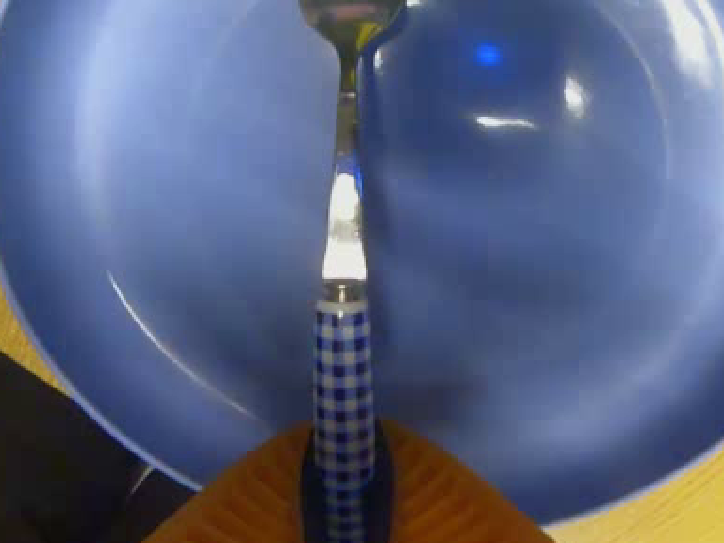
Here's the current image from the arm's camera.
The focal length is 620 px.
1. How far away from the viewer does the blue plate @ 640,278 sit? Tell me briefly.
Measured from the camera, the blue plate @ 640,278 is 5.6 inches away.
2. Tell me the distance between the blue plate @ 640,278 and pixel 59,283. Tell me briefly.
Measured point to point, the blue plate @ 640,278 and pixel 59,283 are 5.7 inches apart.
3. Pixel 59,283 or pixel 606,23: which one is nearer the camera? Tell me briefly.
Of pixel 59,283 and pixel 606,23, the camera is closer to pixel 606,23.
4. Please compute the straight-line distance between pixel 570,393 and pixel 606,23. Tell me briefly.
The actual distance between pixel 570,393 and pixel 606,23 is close to 4.1 inches.
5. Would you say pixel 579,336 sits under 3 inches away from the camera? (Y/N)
N.
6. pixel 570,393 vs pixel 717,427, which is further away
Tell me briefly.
For pixel 570,393 versus pixel 717,427, the deeper object is pixel 570,393.
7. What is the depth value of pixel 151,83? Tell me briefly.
Pixel 151,83 appears at a camera distance of 5.3 inches.
